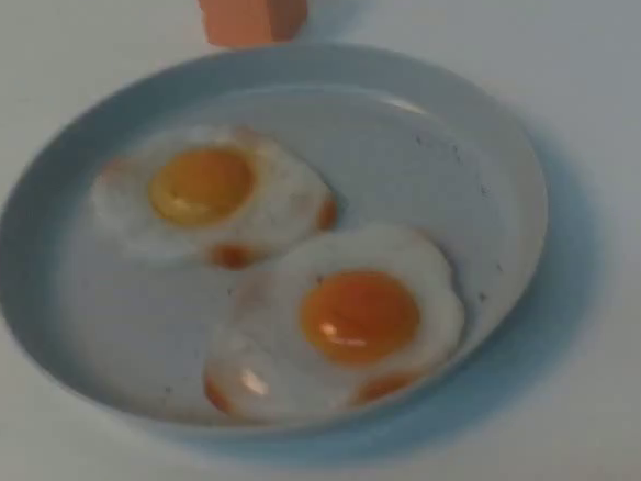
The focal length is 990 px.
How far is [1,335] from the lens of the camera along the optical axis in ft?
1.10

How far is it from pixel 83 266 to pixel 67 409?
5.6 centimetres

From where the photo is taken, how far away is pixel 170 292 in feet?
1.10

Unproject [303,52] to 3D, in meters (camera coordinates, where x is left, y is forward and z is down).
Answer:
(0.007, 0.399, -0.076)

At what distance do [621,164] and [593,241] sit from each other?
0.04m

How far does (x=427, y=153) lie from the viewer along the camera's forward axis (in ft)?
1.21

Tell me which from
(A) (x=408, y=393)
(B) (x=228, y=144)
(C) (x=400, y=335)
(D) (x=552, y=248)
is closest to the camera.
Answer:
(A) (x=408, y=393)

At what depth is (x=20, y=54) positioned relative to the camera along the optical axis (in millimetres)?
451

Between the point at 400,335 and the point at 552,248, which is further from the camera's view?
the point at 552,248

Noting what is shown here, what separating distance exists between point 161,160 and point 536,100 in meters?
0.15

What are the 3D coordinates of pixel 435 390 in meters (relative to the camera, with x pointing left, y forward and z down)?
(-0.035, 0.301, 0.045)

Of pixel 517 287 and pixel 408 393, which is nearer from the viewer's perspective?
pixel 408 393

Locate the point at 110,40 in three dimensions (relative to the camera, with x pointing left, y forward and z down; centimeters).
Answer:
(9.5, 45.1, -9.0)

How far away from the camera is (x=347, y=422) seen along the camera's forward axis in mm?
282

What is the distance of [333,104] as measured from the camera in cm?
39.3

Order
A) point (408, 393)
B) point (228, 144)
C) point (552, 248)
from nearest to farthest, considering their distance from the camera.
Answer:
point (408, 393), point (552, 248), point (228, 144)

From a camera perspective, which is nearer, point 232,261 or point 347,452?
point 347,452

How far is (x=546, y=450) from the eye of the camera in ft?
0.93

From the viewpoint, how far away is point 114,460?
295mm

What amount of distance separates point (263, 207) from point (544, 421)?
12.4 cm

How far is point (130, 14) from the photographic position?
1.523 ft

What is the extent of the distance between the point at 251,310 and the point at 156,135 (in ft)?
0.33

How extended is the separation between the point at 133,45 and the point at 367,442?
9.23 inches
